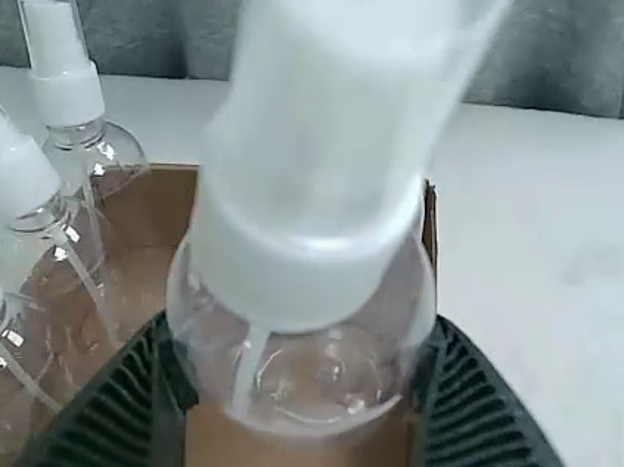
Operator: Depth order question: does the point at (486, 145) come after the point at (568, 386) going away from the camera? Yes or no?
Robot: yes
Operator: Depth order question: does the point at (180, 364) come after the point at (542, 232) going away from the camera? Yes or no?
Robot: no
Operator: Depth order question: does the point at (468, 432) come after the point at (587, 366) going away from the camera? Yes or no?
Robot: no
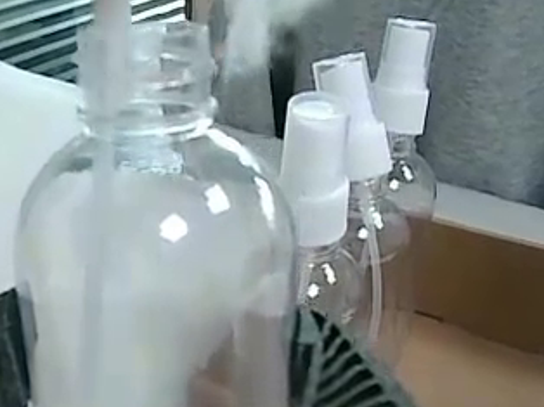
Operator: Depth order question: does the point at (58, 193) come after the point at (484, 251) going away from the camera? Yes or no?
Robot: no
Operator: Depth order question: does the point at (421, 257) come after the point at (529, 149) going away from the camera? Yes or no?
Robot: no
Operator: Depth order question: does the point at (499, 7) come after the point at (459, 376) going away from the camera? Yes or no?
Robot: yes
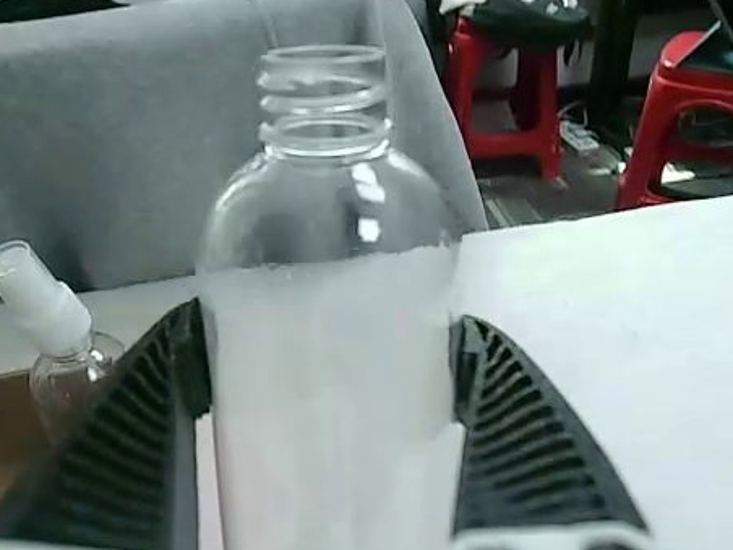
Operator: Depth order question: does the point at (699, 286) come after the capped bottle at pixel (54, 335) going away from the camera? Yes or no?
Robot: yes
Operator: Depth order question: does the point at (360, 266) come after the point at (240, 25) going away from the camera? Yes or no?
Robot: no
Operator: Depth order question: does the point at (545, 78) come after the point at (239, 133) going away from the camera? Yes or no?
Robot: yes
